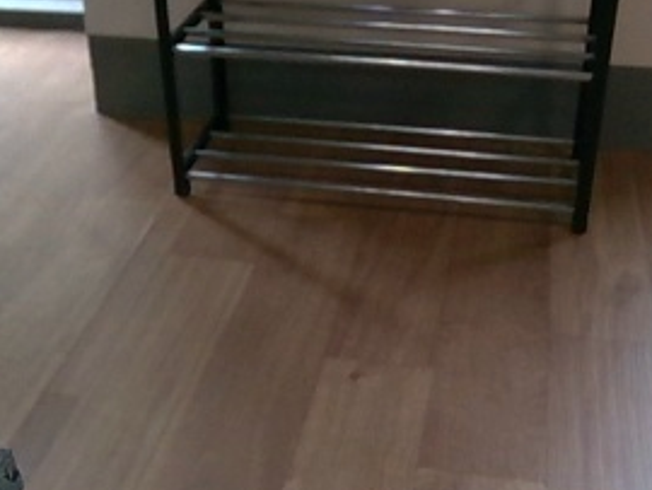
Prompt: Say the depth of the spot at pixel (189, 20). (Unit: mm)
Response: 1258 mm

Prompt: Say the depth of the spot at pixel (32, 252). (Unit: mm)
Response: 1088 mm

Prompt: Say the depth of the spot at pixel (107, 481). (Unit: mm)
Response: 793 mm

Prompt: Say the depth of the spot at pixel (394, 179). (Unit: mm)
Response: 1211 mm

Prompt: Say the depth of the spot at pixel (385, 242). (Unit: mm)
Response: 1098 mm

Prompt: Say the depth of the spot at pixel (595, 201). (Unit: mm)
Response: 1173 mm

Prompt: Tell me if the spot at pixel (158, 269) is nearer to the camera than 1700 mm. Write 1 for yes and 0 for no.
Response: 1

